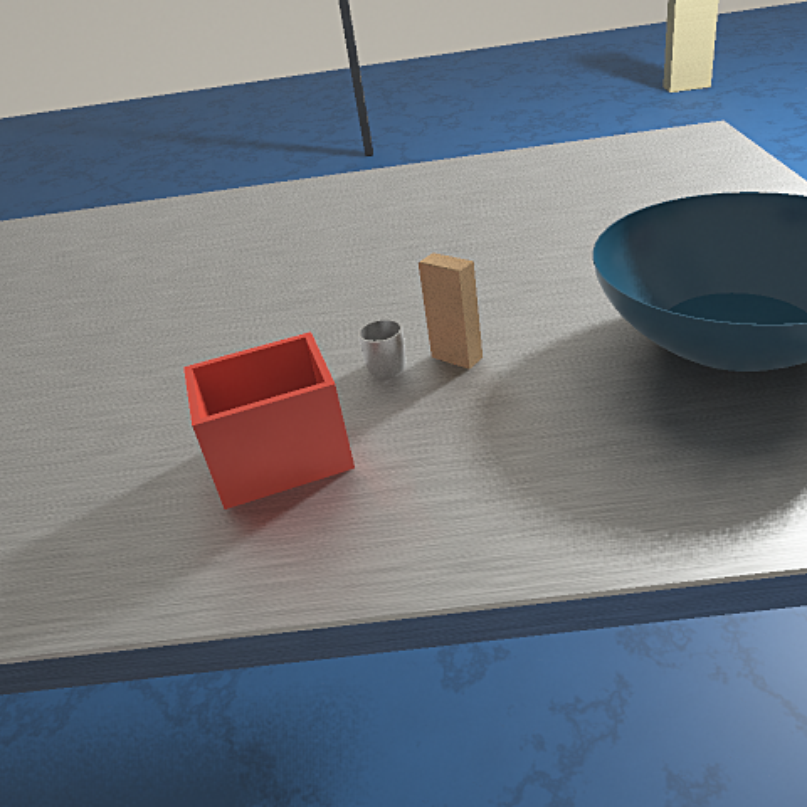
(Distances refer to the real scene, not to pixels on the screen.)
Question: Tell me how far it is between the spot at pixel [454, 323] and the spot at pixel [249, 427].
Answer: Roughly 7.1 inches.

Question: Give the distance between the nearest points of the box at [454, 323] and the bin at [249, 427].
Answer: Roughly 3.8 inches.

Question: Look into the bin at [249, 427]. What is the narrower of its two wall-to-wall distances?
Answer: Roughly 2.4 inches.

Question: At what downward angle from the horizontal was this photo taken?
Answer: Roughly 35°.

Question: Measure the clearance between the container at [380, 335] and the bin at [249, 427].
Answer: Roughly 1.9 inches.

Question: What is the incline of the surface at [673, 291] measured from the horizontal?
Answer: Roughly 38°.

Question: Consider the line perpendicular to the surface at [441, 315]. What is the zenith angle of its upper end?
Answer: Roughly 90°.

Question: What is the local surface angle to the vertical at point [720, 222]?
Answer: Roughly 29°.

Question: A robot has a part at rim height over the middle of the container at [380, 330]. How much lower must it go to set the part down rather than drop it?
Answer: Roughly 1.2 inches.

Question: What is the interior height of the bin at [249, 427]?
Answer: Roughly 2.5 inches.

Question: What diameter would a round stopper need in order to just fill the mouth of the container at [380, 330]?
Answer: Roughly 1.2 inches.

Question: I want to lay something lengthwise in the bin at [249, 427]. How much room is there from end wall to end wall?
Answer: Roughly 3.0 inches.

